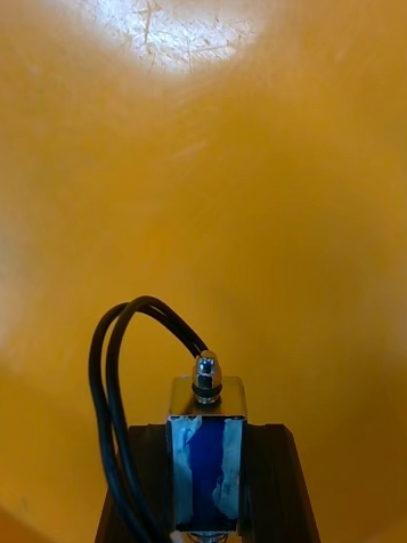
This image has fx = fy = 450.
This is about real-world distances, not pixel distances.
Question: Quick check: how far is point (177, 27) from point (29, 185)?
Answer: ~0.064 meters

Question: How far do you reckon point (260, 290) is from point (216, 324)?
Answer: ~0.019 meters

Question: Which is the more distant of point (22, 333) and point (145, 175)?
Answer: point (22, 333)

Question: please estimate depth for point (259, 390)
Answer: ~0.160 meters

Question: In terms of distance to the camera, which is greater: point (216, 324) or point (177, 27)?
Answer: point (216, 324)

